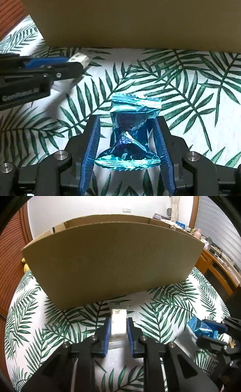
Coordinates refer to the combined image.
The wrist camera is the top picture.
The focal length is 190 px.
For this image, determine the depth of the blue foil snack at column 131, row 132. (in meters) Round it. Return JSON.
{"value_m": 0.13}
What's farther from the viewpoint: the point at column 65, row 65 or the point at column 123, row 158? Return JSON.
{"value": "point at column 65, row 65"}
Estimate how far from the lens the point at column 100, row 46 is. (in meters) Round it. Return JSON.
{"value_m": 0.25}
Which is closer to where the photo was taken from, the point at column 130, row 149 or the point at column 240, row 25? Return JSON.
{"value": "point at column 130, row 149"}
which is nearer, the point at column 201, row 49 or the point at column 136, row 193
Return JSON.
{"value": "point at column 136, row 193"}
